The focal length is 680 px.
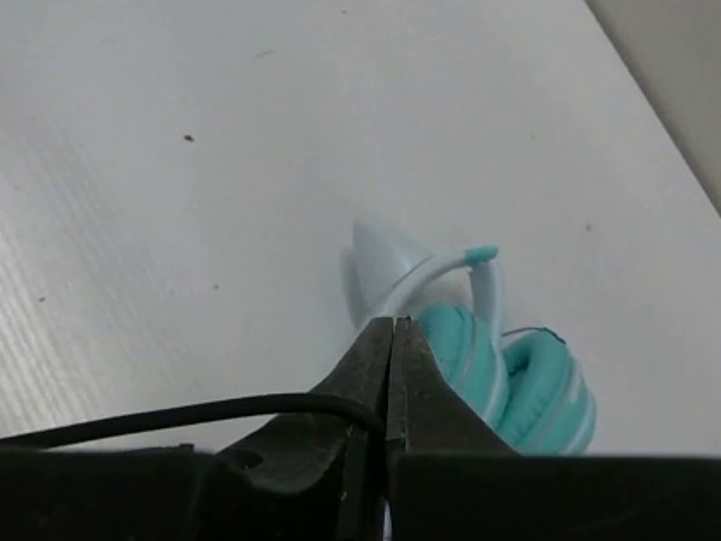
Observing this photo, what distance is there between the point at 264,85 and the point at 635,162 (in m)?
0.308

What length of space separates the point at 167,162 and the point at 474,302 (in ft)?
0.634

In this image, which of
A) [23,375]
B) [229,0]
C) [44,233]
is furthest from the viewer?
[229,0]

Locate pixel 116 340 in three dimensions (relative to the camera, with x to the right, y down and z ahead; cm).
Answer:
(-12.2, 3.5, 35.5)

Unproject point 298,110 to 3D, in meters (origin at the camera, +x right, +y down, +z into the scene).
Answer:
(-0.039, -0.103, 0.438)

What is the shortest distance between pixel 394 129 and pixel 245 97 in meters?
0.101

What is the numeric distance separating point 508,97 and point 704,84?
170mm

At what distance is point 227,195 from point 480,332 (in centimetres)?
16.7

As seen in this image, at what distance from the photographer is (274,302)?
39.2cm

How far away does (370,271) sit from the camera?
37.8cm

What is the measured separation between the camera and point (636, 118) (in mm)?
560

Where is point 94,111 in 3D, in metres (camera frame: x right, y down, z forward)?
(-0.148, -0.089, 0.389)

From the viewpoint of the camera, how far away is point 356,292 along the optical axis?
16.23 inches

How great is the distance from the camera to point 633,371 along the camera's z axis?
47.1 cm

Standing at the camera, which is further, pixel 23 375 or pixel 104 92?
pixel 104 92

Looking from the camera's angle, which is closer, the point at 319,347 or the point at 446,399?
the point at 446,399

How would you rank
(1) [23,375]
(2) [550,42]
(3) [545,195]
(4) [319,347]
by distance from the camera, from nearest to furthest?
(1) [23,375]
(4) [319,347]
(3) [545,195]
(2) [550,42]

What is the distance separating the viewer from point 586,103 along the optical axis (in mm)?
543

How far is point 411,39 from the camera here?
49.3cm

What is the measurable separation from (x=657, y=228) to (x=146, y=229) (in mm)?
384

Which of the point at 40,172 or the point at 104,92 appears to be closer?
the point at 40,172

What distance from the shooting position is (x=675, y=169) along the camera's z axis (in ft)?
1.831

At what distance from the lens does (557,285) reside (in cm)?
47.2
